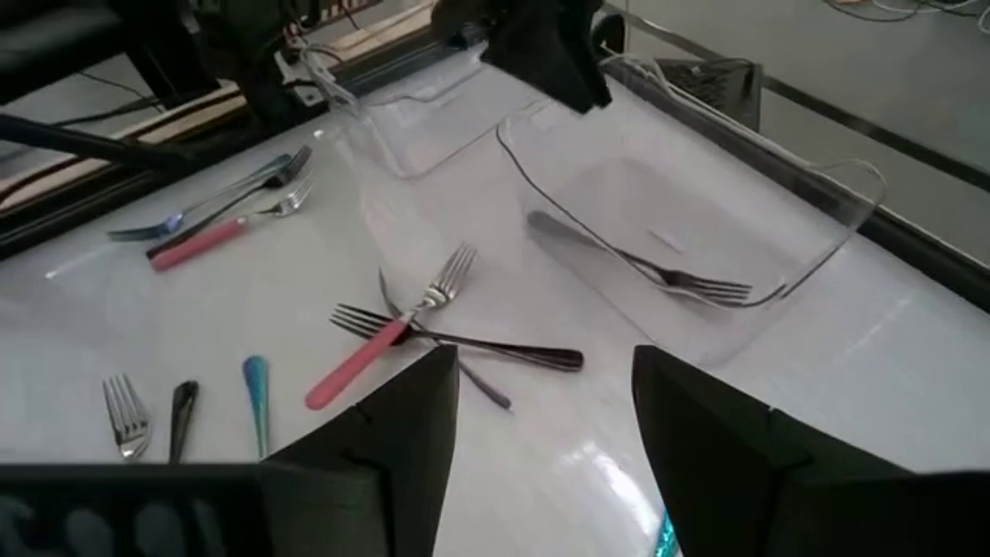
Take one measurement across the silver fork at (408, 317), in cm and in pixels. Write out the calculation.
Actual size ≈ 20.2 cm
Opposite edges: (314, 409), (476, 253)
Size in pixels = √((476 − 314)² + (409 − 253)²) = 225 px
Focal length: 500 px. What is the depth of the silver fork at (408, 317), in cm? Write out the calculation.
Depth = focal length × actual size / size in pixels = 500 × 20.2 / 225 = 44.9 cm
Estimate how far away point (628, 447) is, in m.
0.359
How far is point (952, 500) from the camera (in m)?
0.039
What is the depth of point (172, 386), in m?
0.438
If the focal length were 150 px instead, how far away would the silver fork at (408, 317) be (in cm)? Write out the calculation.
Depth = focal length × actual size / size in pixels = 150 × 20.2 / 225 = 13.5 cm
